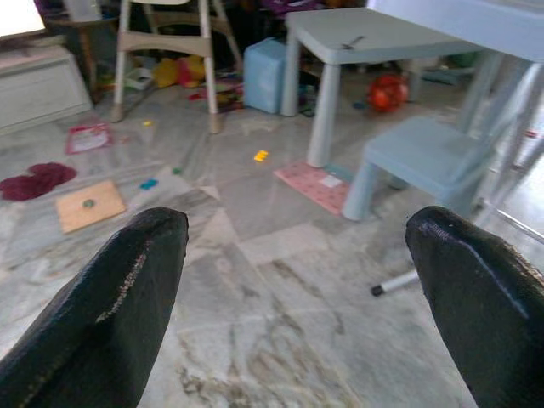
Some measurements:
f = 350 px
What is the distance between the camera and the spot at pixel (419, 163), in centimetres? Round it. Roughly 95 centimetres.
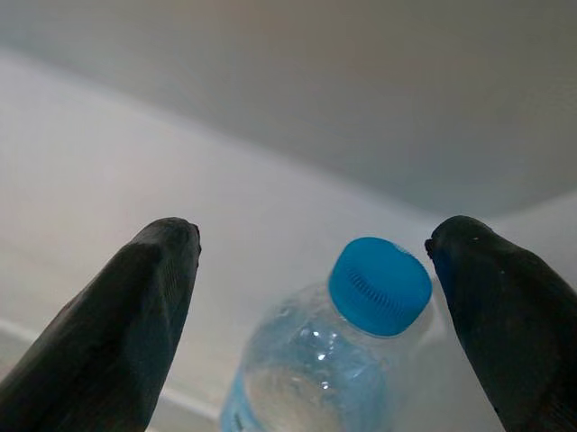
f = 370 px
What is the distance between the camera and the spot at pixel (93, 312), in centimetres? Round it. Roughly 6 centimetres.
